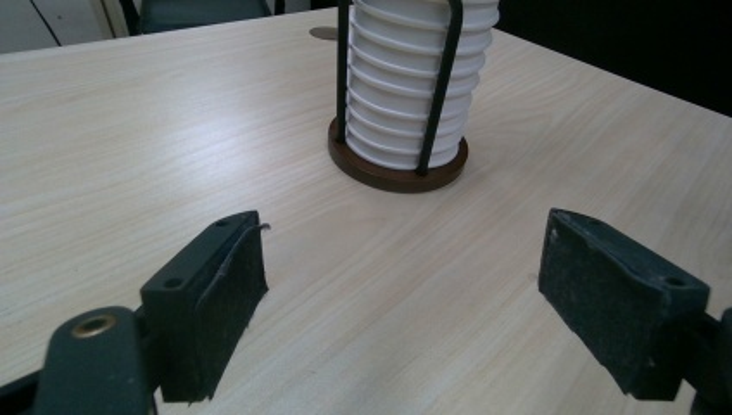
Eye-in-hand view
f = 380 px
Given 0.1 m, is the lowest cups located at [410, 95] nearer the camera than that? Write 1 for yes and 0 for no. 0
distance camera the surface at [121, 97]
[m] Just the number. 0.308
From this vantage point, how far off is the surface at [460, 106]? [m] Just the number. 0.236
